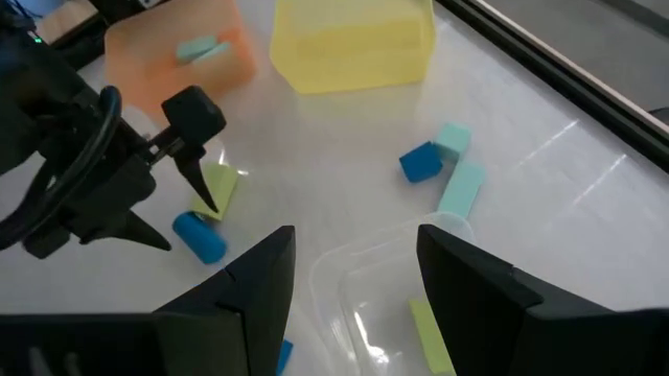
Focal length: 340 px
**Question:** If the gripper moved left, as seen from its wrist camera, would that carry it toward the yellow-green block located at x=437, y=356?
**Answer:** No

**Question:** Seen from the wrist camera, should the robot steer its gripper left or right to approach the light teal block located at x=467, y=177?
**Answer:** Right

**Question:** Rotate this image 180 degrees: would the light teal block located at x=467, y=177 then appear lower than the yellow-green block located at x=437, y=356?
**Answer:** Yes

